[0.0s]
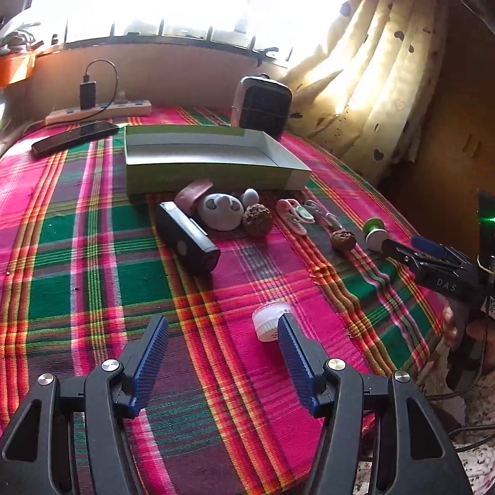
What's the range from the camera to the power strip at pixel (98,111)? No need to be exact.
39 cm.
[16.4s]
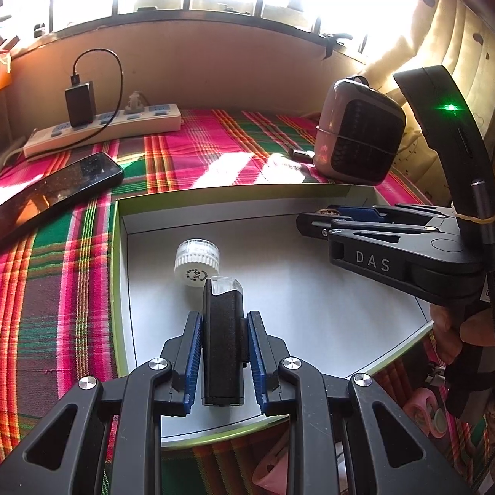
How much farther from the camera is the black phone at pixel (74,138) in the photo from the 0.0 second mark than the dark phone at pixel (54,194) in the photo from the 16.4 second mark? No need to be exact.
11 cm.
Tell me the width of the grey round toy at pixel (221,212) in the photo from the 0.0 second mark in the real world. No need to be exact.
4 cm.
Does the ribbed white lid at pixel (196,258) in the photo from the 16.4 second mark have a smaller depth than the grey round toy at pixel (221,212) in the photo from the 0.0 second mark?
Yes.
